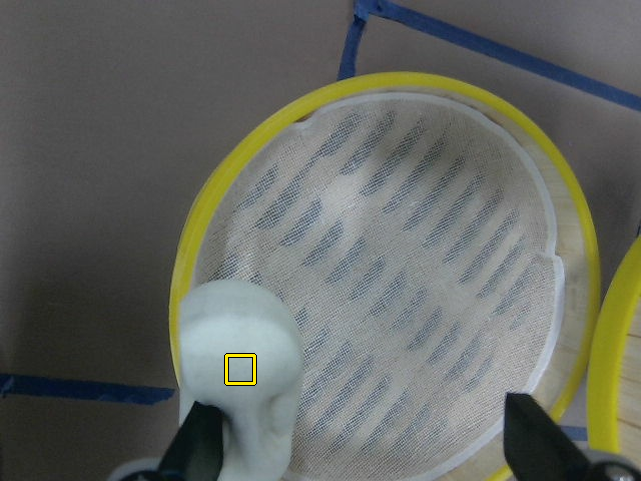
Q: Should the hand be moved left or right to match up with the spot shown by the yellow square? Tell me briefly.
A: Left, judging by the image.
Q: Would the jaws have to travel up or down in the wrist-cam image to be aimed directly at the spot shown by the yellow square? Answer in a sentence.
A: It has to go up to point at the spot shown by the yellow square.
